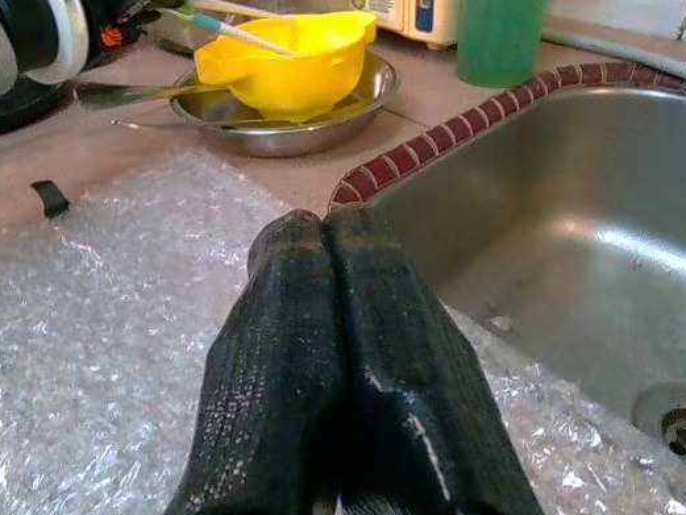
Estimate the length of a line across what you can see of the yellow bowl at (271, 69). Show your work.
Physical size ≈ 11.1 cm
Endpoints: (197, 75), (363, 63)
Apparent size = sqrt((363 - 197)^2 + (75 - 63)^2) = 166 px
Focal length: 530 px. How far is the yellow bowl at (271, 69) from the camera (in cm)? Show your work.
Distance from the camera = focal length * physical size / apparent size = 530 * 11.1 / 166 = 35.4 cm
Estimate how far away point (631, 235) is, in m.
0.455
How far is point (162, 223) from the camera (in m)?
0.273
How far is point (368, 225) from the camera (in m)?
0.086
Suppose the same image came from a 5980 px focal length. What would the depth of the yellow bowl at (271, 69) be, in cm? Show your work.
Distance from the camera = focal length * physical size / apparent size = 5980 * 11.1 / 166 = 399.9 cm
